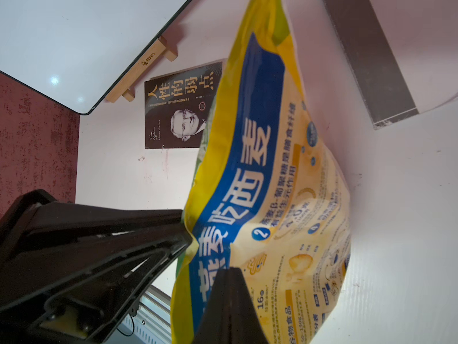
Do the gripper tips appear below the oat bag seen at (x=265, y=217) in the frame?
yes
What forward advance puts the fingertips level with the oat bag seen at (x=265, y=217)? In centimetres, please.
2.8 cm
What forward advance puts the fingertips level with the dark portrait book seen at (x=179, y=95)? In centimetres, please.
36.0 cm
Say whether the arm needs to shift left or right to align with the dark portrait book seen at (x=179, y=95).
left
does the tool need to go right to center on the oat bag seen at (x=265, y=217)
yes
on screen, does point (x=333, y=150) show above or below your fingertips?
above
